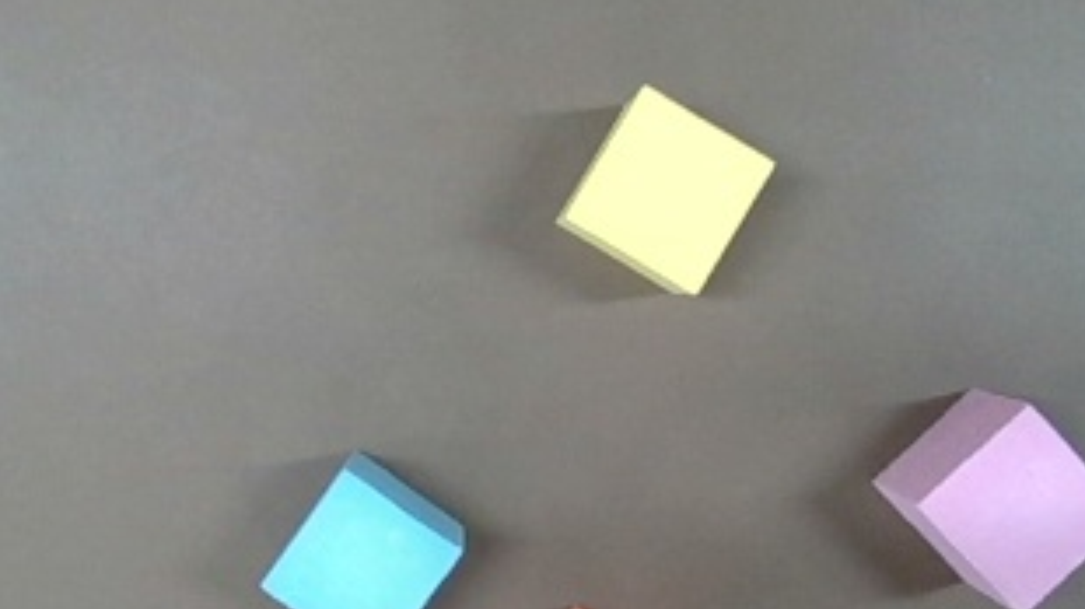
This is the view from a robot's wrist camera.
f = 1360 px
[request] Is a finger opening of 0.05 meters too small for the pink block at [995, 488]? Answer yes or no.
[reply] Yes
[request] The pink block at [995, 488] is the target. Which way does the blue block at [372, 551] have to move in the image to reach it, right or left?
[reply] right
